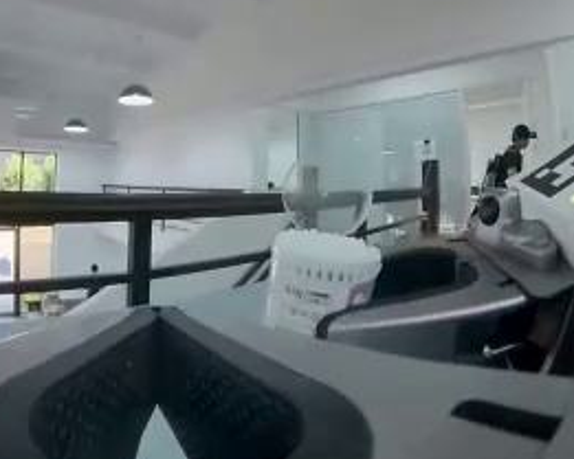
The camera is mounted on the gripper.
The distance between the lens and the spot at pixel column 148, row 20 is 403.0 cm.
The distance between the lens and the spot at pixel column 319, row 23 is 382.7 cm.
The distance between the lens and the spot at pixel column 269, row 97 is 436.3 cm.
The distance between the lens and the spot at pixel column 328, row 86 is 400.1 cm.
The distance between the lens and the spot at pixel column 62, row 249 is 590.8 cm.
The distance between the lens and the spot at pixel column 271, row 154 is 549.9 cm.
